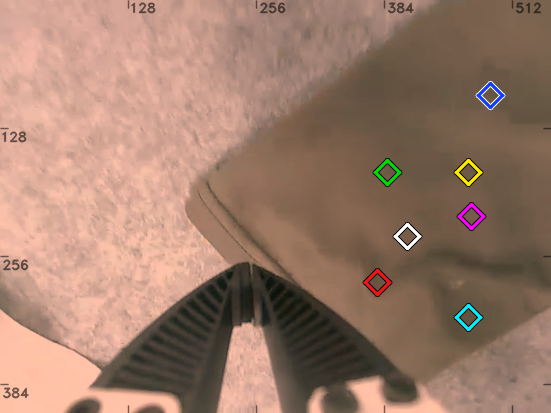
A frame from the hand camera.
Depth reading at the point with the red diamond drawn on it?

Roughly 0.211 meters

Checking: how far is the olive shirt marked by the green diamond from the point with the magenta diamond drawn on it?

Roughly 0.047 meters

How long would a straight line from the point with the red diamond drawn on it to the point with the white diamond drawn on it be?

Roughly 0.030 meters

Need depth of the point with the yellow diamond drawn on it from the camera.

Roughly 0.192 meters

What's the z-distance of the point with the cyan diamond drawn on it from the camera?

Roughly 0.206 meters

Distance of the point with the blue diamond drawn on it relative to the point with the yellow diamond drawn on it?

Roughly 0.037 meters

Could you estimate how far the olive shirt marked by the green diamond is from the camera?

Roughly 0.197 meters

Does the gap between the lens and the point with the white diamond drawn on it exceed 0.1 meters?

Yes

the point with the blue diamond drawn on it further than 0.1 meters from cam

Yes

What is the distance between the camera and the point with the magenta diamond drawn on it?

Roughly 0.196 meters

